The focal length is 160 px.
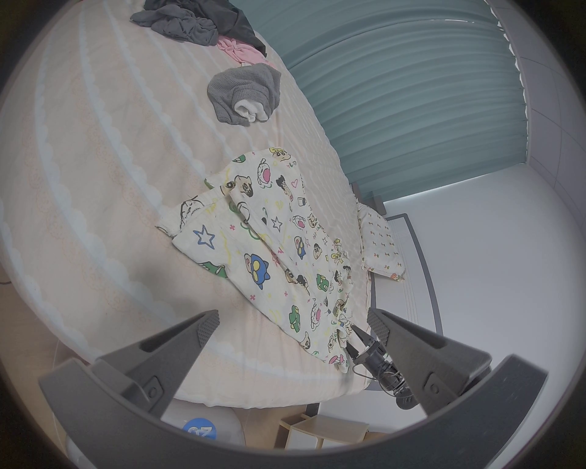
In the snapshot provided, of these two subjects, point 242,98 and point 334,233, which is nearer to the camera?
point 242,98

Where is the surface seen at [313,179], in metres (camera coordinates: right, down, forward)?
(0.076, -0.195, 0.544)

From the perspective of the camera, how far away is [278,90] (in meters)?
0.344

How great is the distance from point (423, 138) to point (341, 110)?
2.777ft

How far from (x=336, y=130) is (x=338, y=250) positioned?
4.337ft

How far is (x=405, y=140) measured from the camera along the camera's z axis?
46.15 inches

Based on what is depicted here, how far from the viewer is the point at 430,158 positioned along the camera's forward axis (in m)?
1.190

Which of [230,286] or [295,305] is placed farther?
[295,305]

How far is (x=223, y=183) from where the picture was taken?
0.207 metres

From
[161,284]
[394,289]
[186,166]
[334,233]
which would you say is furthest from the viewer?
[394,289]

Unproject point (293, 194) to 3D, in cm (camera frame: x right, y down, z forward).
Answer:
(0.5, -9.7, 37.5)

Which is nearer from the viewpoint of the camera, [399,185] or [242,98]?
[242,98]

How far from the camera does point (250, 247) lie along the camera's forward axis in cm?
22.0

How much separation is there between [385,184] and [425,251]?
2.933ft

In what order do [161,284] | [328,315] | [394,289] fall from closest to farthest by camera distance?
[161,284]
[328,315]
[394,289]

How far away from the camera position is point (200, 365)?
126 millimetres

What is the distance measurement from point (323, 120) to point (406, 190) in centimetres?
121.7

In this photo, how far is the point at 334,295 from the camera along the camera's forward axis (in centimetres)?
45.8

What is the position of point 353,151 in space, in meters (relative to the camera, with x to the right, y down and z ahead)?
(0.623, -0.839, 1.414)

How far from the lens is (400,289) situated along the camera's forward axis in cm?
97.3

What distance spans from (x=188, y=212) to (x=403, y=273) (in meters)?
1.335

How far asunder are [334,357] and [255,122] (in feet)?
2.067

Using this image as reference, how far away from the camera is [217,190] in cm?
19.7
